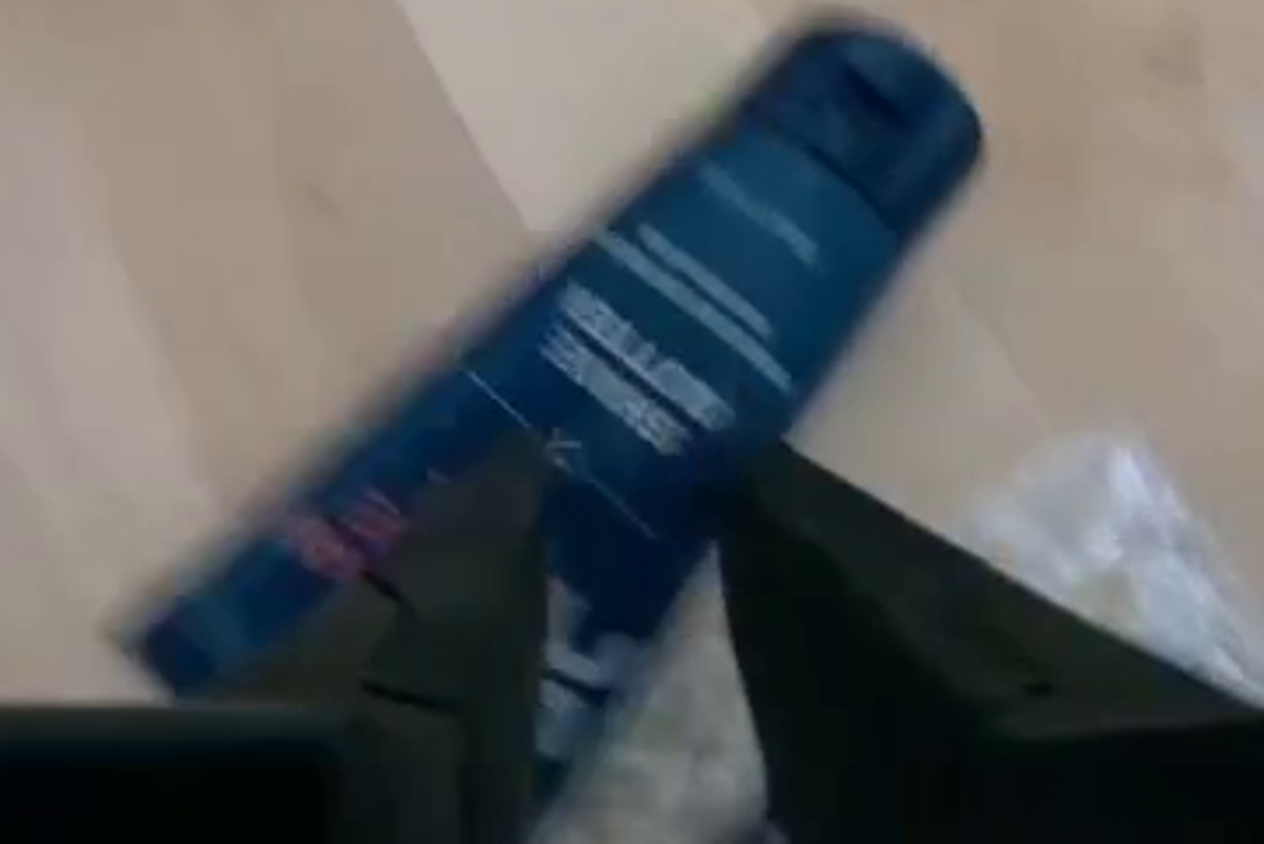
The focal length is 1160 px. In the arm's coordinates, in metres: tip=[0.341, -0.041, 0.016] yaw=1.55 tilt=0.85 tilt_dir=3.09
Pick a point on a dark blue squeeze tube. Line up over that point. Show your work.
Dark blue squeeze tube: at (600, 383)
Where the gripper would land: (633, 479)
Error right in the image ≈ -0.003 m
Error up in the image ≈ 0.009 m
Image right, in the arm's axes = (cos(yaw), sin(yaw)) = (cos(1.55), sin(1.55)) = (0.021, 1.000)
Image up, in the arm's axes = (-sin(yaw), cos(yaw)) = (-1.000, 0.021)
Move = error right * image right + error up * image up = -0.003 * (0.021, 1.000) + 0.009 * (-1.000, 0.021) = (-0.009, -0.003) m
Target = tip + move = (0.341, -0.041) + (-0.009, -0.003) = (0.332, -0.044) m
Length of the move = sqrt((-0.009)^2 + (-0.003)^2) = 0.009 m
Lined up before moving (within 0.02 m)? 0.009 < 0.02, so yes
